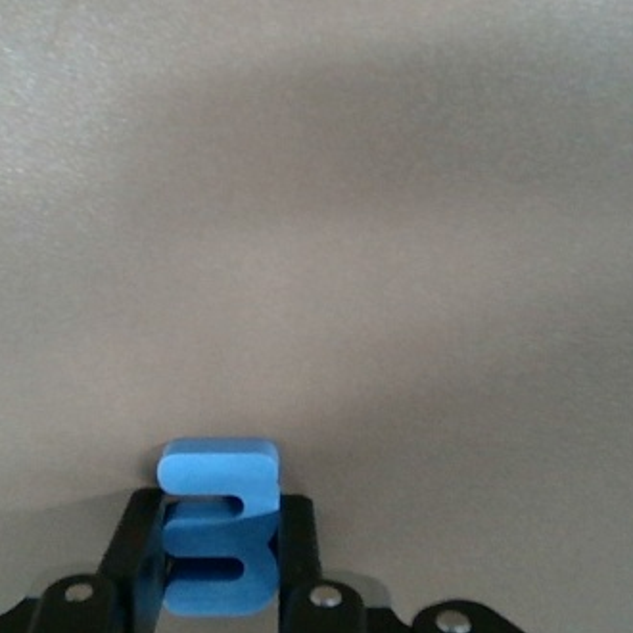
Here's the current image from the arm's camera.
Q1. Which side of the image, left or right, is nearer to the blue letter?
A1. left

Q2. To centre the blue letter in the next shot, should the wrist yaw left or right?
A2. left

